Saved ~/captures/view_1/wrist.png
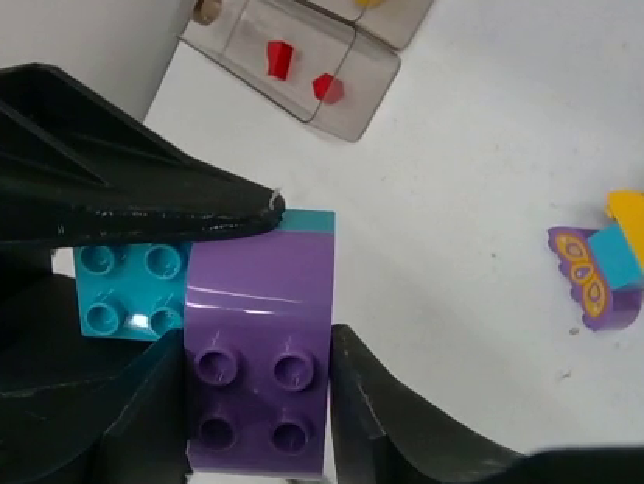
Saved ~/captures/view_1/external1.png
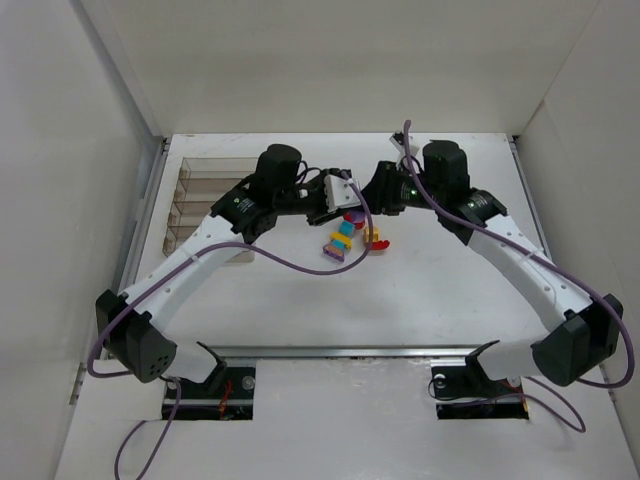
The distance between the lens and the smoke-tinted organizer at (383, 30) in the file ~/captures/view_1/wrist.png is 20 inches.
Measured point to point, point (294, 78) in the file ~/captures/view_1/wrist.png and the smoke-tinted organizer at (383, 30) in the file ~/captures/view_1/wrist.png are 4 inches apart.
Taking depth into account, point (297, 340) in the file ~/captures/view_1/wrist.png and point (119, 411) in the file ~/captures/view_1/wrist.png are 2 inches apart.
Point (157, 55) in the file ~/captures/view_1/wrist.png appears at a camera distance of 31 inches.
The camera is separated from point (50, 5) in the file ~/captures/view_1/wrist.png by 26 inches.
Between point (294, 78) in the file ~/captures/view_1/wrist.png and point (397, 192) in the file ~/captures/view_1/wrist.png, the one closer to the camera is point (397, 192) in the file ~/captures/view_1/wrist.png.
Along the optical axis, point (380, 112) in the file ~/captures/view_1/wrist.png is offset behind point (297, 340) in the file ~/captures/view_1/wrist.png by 14 inches.
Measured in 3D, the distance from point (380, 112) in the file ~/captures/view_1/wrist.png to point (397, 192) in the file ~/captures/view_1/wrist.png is 3 inches.
